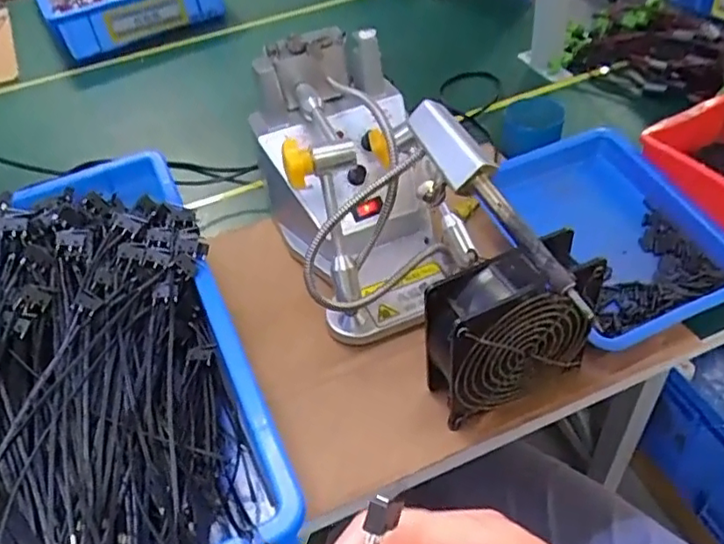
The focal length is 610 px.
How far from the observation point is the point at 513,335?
15.96 inches

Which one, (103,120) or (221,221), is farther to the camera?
(103,120)

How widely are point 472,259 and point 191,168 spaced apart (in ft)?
1.300

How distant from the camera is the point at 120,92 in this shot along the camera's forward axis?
92.2 centimetres

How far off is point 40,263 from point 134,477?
17.3 centimetres

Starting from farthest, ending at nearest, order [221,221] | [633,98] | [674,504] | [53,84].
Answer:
[674,504]
[53,84]
[633,98]
[221,221]

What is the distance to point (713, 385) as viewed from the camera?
1145 mm

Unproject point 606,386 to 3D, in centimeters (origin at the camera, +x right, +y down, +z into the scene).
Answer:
(18.8, 8.8, 47.0)

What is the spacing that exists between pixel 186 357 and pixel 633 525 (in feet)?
1.408

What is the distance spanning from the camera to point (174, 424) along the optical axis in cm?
43.5

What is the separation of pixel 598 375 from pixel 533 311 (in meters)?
0.119

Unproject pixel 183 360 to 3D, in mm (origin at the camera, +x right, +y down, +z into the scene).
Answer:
(-139, 69, 475)

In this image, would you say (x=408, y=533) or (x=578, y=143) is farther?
(x=578, y=143)

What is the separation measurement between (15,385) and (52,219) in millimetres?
123

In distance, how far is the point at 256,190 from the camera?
68.4 cm

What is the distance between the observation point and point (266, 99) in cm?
55.0

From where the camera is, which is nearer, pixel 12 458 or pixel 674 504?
pixel 12 458

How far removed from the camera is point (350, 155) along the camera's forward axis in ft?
1.555

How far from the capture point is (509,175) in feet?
1.941

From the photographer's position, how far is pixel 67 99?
926mm

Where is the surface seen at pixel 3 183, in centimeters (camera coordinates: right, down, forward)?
(-43.1, -10.6, 73.6)

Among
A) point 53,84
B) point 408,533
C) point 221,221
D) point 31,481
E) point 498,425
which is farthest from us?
point 53,84

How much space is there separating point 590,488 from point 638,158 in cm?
33.1
